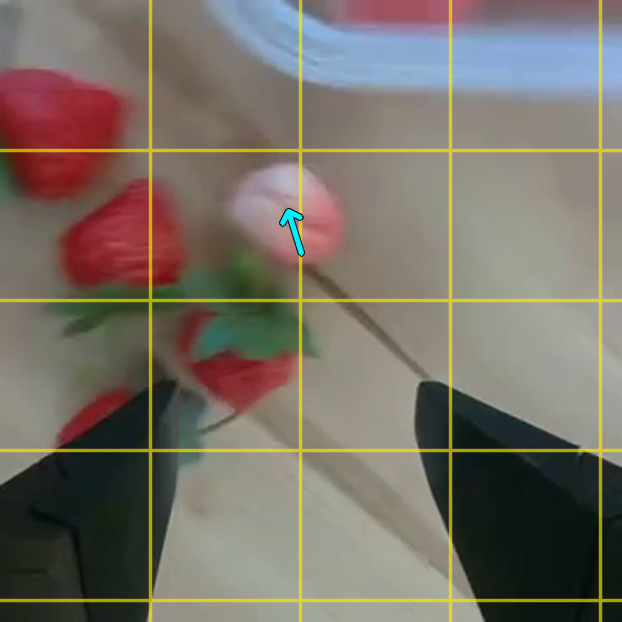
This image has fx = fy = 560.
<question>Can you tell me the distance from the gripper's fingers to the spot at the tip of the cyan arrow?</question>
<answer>5.2 cm in a straight line.</answer>
